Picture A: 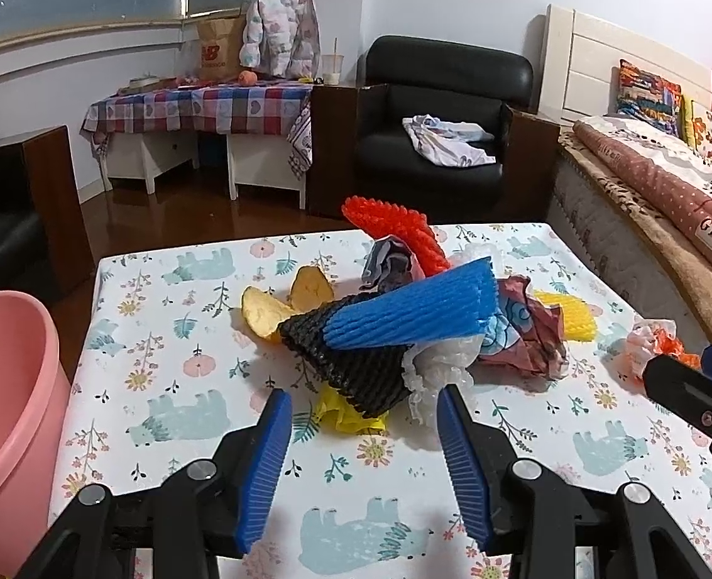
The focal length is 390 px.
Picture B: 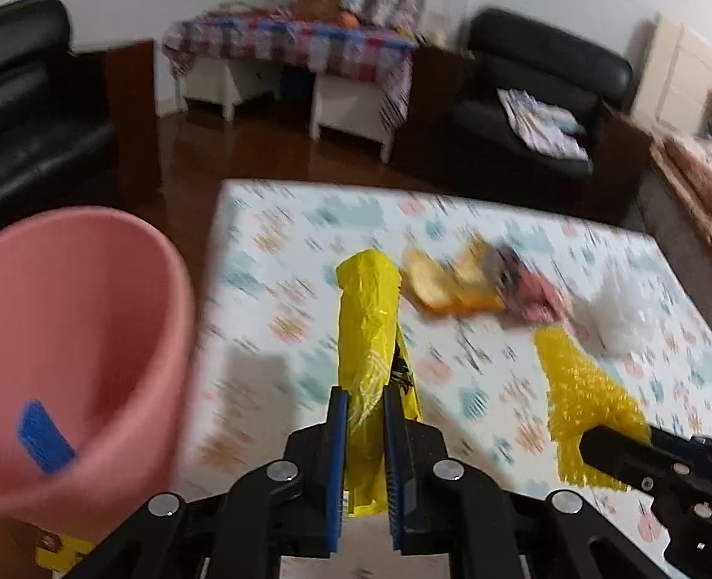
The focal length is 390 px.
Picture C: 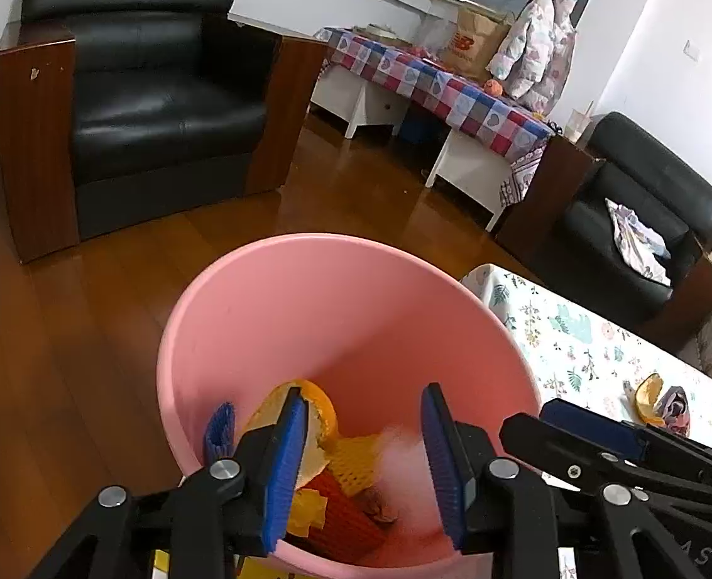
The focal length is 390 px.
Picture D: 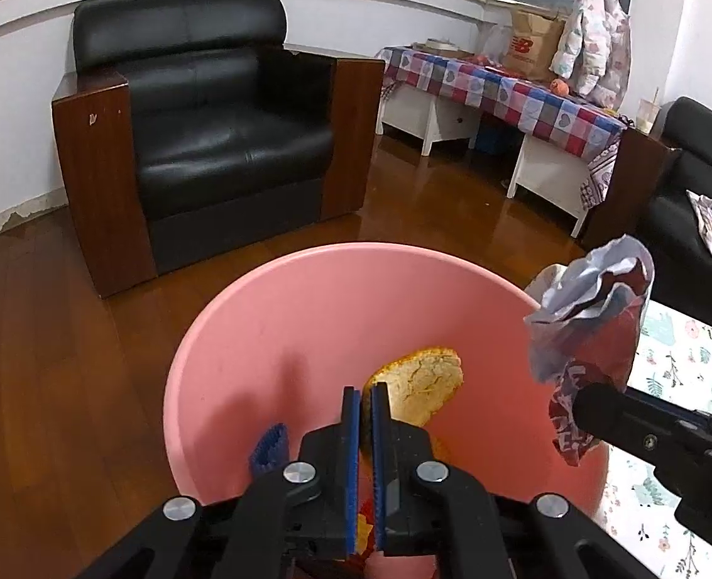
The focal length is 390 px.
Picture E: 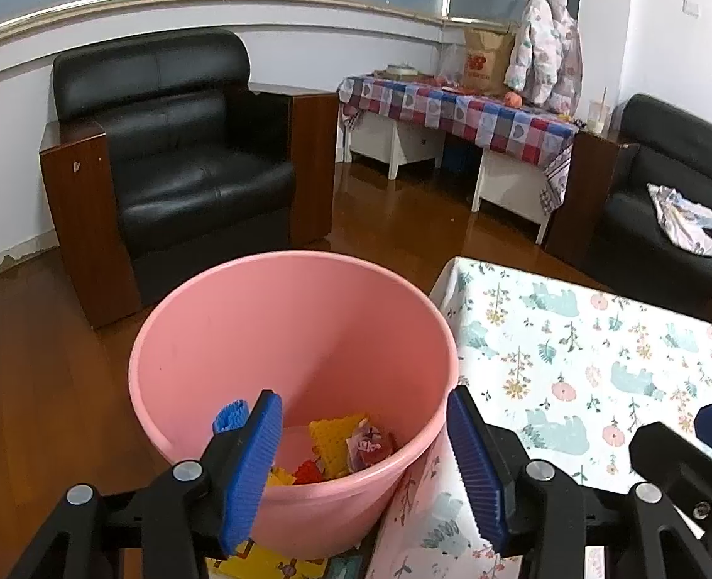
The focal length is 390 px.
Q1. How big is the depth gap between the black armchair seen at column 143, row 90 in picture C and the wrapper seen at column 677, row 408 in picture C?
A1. Looks like 54.8 cm.

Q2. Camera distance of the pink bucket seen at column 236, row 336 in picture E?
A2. Looks like 34.2 cm.

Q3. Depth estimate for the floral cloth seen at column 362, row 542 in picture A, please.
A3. The depth is 15.9 cm.

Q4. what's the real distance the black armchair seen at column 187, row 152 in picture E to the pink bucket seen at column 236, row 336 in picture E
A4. I get 106.5 cm.

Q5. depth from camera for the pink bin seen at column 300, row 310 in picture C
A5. Looks like 29.3 cm.

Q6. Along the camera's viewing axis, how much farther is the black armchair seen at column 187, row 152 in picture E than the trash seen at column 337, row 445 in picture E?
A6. 81.5 cm more distance.

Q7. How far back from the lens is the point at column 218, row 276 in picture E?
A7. 31.1 cm from the camera.

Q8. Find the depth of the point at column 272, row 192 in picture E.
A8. Around 111.1 cm.

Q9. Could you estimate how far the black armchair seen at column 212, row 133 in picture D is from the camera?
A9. Depth: 90.9 cm.

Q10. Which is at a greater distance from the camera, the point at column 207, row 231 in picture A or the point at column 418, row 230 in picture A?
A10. The farther one is the point at column 207, row 231 in picture A.

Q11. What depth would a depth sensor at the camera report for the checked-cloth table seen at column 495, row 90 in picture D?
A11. I'd say 140.9 cm.

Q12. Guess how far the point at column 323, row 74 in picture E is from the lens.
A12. Its depth is about 182.3 cm.

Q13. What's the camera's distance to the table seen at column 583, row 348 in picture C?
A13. The depth is 34.3 cm.

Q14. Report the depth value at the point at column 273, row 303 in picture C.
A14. Around 27.2 cm.

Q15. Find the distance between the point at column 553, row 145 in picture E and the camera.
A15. Roughly 129.4 cm.

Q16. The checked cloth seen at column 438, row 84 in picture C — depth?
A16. About 146.5 cm from the camera.

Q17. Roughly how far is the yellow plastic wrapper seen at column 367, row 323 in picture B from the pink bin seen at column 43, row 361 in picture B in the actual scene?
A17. Close to 32.4 cm.

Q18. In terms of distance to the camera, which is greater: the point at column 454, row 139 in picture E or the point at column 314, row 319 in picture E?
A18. The point at column 454, row 139 in picture E, I'd say.

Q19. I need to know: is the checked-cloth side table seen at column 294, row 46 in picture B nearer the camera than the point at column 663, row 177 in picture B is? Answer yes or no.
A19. No.

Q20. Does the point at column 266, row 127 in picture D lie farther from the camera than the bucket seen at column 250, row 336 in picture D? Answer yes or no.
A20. Yes.

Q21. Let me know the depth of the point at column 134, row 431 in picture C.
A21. The depth is 58.0 cm.

